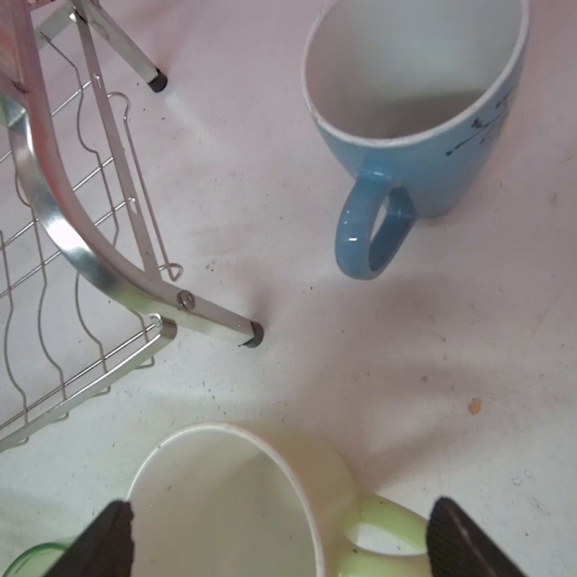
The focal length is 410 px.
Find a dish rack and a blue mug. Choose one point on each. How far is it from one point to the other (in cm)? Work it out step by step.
Dish rack: pixel (58, 236), depth ≈ 15.0 cm
Blue mug: pixel (420, 33), depth ≈ 18.5 cm
Gap across the image ≈ 17.1 cm
Depth gap = 18.5 − 15.0 = 3.5 cm
Total distance = √(gap across the image² + depth gap²) = √(17.1² + 3.5²) = 17.5 cm
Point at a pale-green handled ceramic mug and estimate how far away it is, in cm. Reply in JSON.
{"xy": [217, 481], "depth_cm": 19.8}
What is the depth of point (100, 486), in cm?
28.9
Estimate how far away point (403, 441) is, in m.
0.218
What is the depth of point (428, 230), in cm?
23.7
